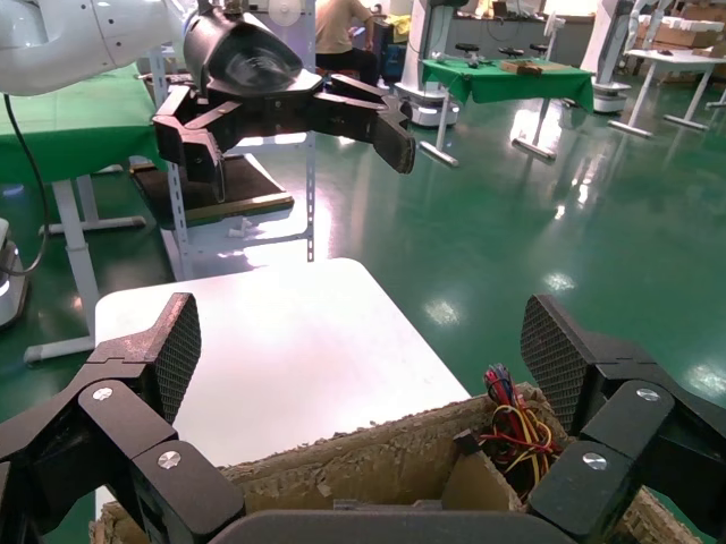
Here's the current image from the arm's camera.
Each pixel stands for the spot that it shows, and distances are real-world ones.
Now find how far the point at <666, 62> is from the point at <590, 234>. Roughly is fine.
2.7 m.
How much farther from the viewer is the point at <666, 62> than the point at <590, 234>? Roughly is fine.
1.7 m.
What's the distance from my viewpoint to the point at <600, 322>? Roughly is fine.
2.2 m.
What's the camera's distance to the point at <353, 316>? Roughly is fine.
1.0 m.
